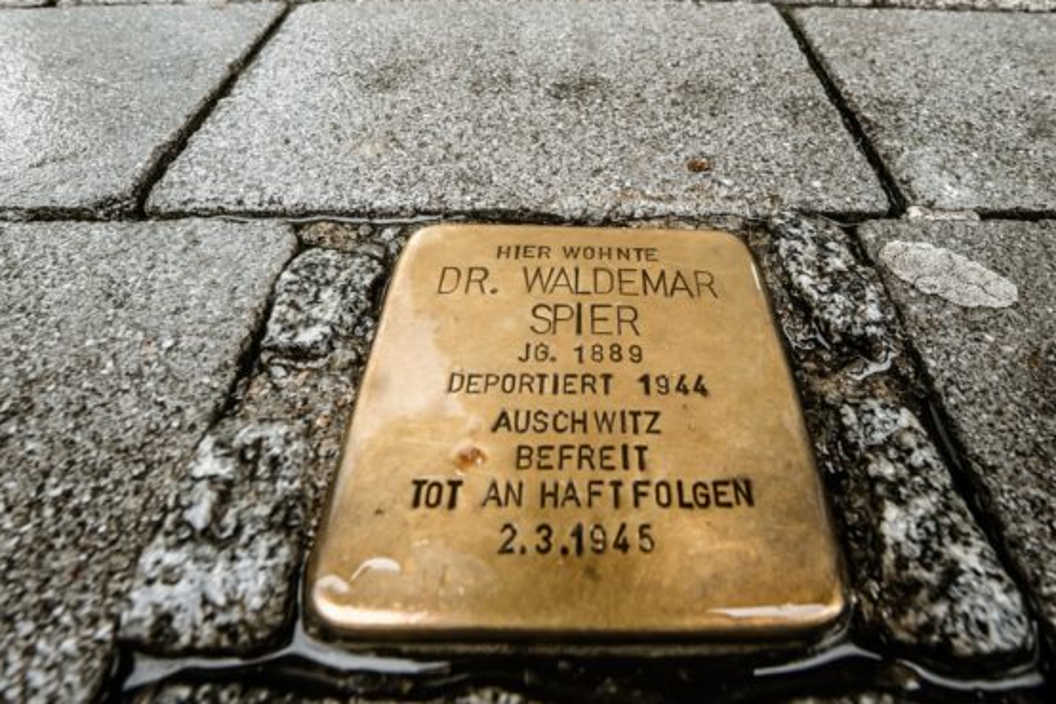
breadth of the brass plaque: 9.5 cm
the cobblestone block at 523,117 end-to-end length: 20.9 cm
point-to-point distance the cobblestone block at 523,117–the brass plaque at 576,451: 13.4 cm
the brass plaque/the cobblestone block at 523,117 closer to camera: the brass plaque
